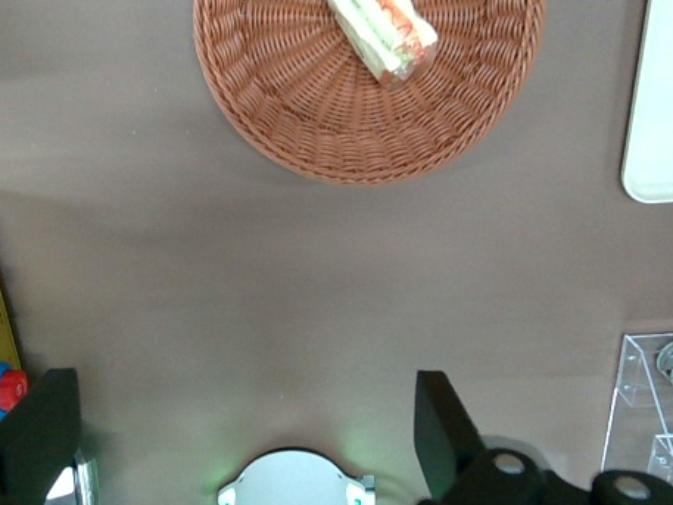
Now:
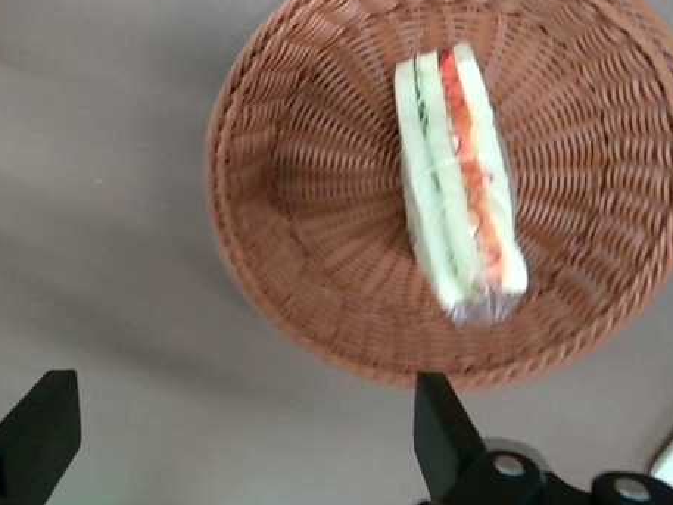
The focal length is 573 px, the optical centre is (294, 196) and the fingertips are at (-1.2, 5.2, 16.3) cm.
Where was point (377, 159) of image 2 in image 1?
[319, 23]
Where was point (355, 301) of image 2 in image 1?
[350, 135]
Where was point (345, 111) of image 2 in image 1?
out of view
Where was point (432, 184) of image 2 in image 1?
[353, 6]
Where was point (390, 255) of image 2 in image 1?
[360, 88]
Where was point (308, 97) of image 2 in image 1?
[254, 1]
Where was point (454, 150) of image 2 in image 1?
out of view
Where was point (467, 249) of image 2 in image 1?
[390, 31]
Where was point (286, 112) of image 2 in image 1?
[244, 18]
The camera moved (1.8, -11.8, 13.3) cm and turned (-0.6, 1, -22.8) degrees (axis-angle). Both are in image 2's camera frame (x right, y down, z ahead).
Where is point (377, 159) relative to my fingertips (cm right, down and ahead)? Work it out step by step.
Same point in image 1: (319, 23)
Lens distortion: small
With the camera's turn undone = (319, 23) rotated by (0.6, -1, 22.8) degrees = (376, 38)
Disparity in y = 38 - 159 = -121 px
Pixels from centre = 38 - 196 = -158 px
Depth = (focal length * move down - pixels from centre * move ahead) / disparity = (573 * (-11.8) - (-158) * 13.3) / (-121) = (-6761.4 - (-2101.4)) / (-121) = -4660 / (-121) = 38.5 cm
Right of the camera = (x - centre x) * depth / focal length = (377 - 294) * 38.5 / 573 = 5.6 cm
Down from the camera = (y - centre y) * depth / focal length = (159 - 196) * 38.5 / 573 = -2.5 cm
From the fingertips = (right, down, depth) - fingertips = (5.6, -2.5, 38.5) - (-1.2, 5.2, 16.3) = (6.8, -7.7, 22.2) cm
If I closed now, would that point be between the fingertips? no
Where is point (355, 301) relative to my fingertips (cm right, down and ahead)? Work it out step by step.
Same point in image 1: (350, 135)
Lens distortion: small
With the camera's turn undone = (350, 135) rotated by (0.6, -1, 22.8) degrees = (361, 154)
Disparity in y = 154 - 301 = -147 px
Pixels from centre = 154 - 196 = -42 px
Depth = (focal length * move down - pixels from centre * move ahead) / disparity = (573 * (-11.8) - (-42) * 13.3) / (-147) = (-6761.4 - (-558.6)) / (-147) = -6202.8 / (-147) = 42.2 cm
Right of the camera = (x - centre x) * depth / focal length = (355 - 294) * 42.2 / 573 = 4.5 cm
Down from the camera = (y - centre y) * depth / focal length = (301 - 196) * 42.2 / 573 = 7.7 cm
From the fingertips = (right, down, depth) - fingertips = (4.5, 7.7, 42.2) - (-1.2, 5.2, 16.3) = (5.7, 2.5, 25.9) cm
If I closed now, would that point be between the fingertips? no
